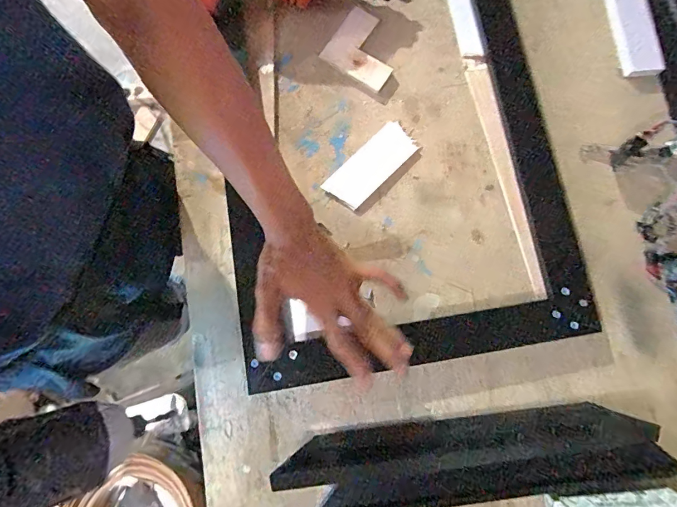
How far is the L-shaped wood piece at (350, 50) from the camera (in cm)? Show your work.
Edges: (334, 33), (392, 73)
True size: about 9.2 cm
Apparent size = sqrt((392 - 334)^2 + (73 - 33)^2) = 70 px
Focal length: about 420 px
Depth = focal length * true size / apparent size = 420 * 9.2 / 70 = 55.2 cm
